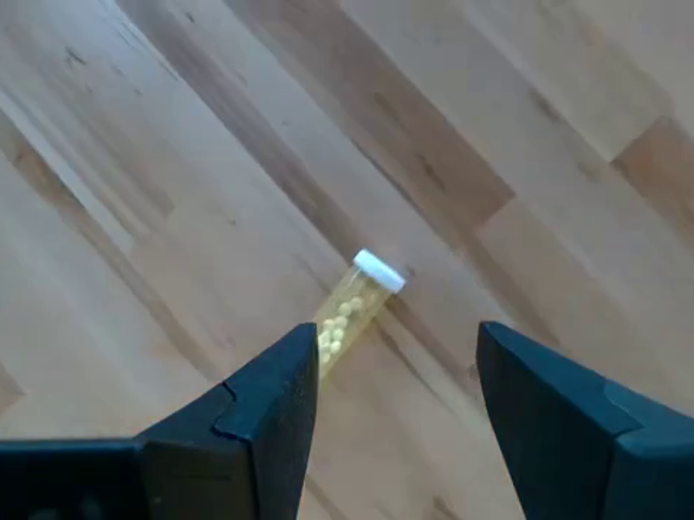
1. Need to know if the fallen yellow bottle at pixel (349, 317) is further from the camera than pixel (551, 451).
Yes.
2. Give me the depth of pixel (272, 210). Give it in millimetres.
247 mm, roughly.
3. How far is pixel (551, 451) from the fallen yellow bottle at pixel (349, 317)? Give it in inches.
It comes to 6.7 in.
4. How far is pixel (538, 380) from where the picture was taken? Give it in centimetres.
It's 7.6 cm away.
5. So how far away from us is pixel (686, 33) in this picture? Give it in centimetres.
The camera is 22.6 cm from pixel (686, 33).
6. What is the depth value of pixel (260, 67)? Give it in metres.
0.249 m or so.
